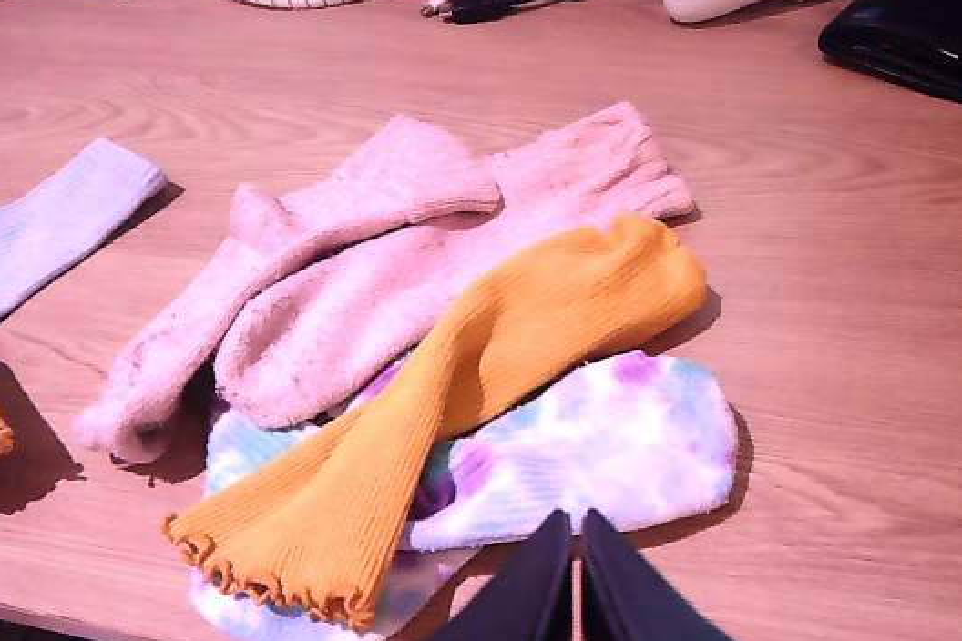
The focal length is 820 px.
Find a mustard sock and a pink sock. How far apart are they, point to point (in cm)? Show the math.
Mustard sock: at (305, 534), depth ~ 25.8 cm
Pink sock: at (317, 334), depth ~ 33.0 cm
Difference across the image ~ 6.7 cm
Depth difference = 33.0 - 25.8 = 7.2 cm
Distance = sqrt(difference across the image**2 + depth difference**2) = sqrt(6.7**2 + 7.2**2) = 9.8 cm
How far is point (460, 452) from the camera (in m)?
0.29
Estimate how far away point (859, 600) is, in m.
0.27
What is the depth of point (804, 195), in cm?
40.0
